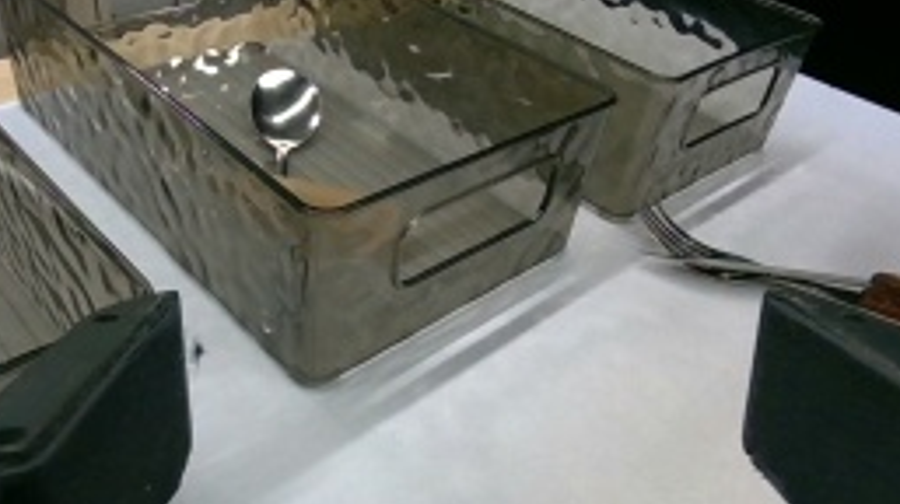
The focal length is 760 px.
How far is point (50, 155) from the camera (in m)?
0.36
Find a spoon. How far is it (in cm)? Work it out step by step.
Position in the image: (281, 96)
Endpoints: (287, 68), (287, 173)
Apparent size = 173 − 68 = 105 px
True size ≈ 5.5 cm
Depth = focal length × true size / apparent size = 760 × 5.5 / 105 = 39.8 cm
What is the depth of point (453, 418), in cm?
26.5
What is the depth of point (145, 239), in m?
0.32
